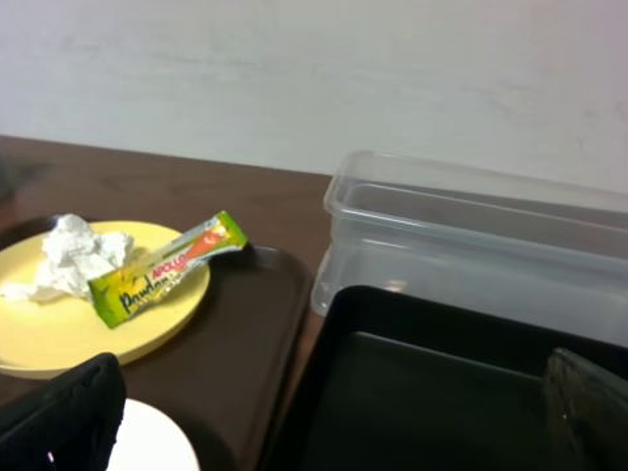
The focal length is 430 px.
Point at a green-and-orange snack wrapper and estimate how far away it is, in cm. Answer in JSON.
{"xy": [126, 289], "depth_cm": 33.5}
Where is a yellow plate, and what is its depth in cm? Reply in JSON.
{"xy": [30, 339], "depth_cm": 30.5}
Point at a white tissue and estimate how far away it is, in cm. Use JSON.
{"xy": [85, 254], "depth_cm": 34.2}
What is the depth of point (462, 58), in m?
0.534
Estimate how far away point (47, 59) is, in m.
0.584
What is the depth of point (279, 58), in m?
0.554
